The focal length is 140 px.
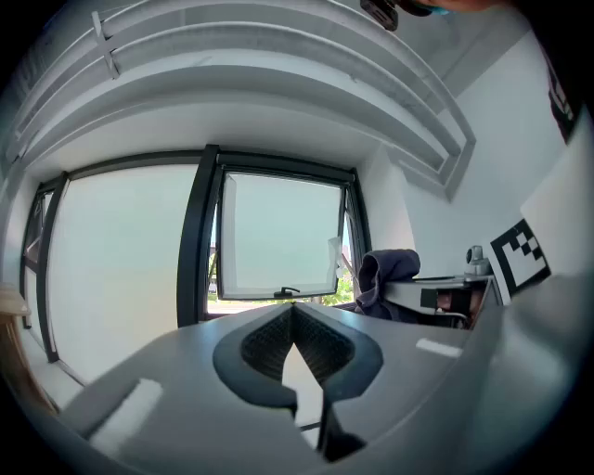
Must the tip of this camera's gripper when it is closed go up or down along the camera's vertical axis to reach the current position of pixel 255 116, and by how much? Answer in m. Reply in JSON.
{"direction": "up", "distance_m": 0.595}

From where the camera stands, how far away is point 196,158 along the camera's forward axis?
0.647 m

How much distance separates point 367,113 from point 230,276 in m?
1.238

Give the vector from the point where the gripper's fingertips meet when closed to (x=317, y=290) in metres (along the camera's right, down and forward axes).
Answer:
(0.158, 0.344, 0.850)

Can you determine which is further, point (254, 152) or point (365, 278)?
point (254, 152)

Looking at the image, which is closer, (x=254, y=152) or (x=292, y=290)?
(x=254, y=152)

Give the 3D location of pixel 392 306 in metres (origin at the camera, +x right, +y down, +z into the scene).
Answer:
(0.122, 0.089, 0.144)

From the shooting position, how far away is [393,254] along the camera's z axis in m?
0.156

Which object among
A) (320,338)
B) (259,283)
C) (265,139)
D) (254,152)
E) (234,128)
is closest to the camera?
(320,338)

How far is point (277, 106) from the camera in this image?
18.74 inches

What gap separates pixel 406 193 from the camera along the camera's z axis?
571mm

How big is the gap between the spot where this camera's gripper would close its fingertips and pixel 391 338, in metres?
0.070

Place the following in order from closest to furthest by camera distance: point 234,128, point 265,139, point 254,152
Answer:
point 234,128, point 265,139, point 254,152

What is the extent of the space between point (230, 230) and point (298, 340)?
793 mm

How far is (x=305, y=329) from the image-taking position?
8.8cm

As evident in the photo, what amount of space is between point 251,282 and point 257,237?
0.938 feet

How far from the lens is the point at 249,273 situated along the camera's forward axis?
0.832 m

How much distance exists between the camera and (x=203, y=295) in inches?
19.16

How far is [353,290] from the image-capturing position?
953mm

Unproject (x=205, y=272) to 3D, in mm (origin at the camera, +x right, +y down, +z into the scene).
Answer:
(-369, 152, 515)

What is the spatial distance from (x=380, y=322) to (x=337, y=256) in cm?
89.6

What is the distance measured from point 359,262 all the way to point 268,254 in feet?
1.831

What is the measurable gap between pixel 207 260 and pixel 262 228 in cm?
37.7

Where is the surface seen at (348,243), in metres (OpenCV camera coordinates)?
(0.382, 0.056, 0.957)

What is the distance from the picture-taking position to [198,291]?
18.94 inches

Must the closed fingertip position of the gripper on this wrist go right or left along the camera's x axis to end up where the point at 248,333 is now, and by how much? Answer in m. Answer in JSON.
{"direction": "left", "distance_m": 0.032}

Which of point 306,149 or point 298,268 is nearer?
point 306,149
